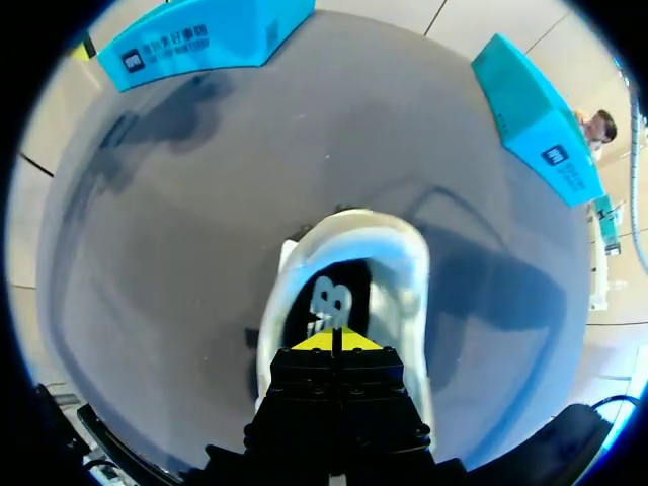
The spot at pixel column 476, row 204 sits 225 millimetres from the camera.
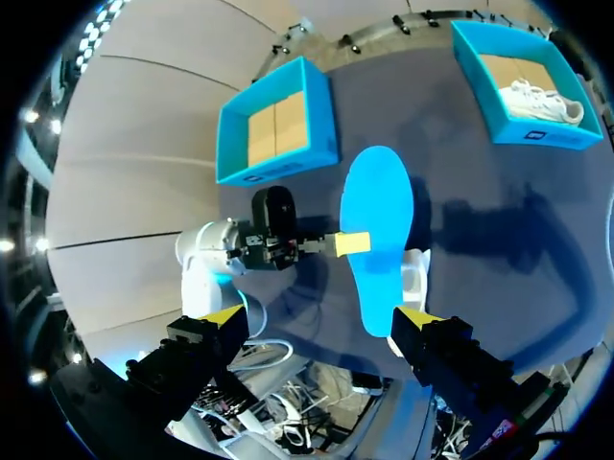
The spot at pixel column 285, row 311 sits 671 millimetres from the camera.
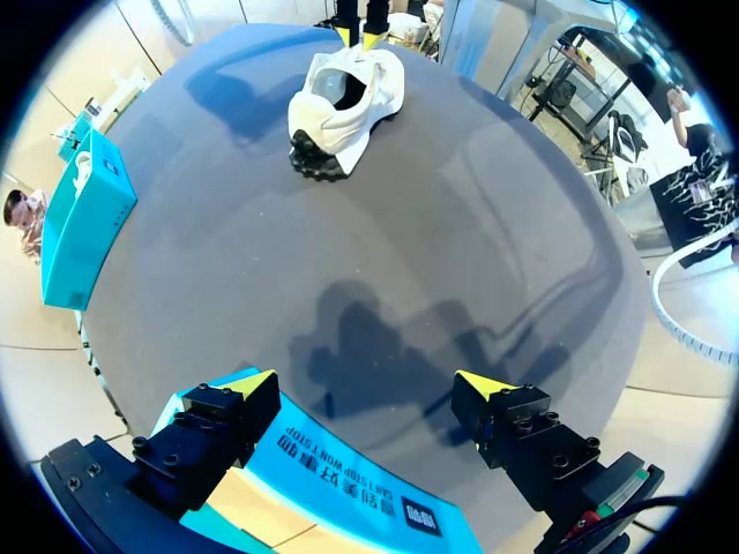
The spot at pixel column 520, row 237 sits 292 millimetres from the camera.
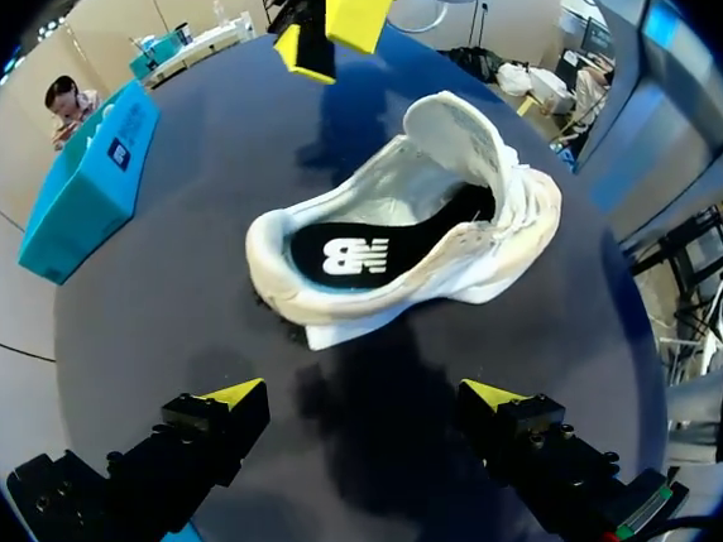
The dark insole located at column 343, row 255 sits 172 millimetres from the camera.
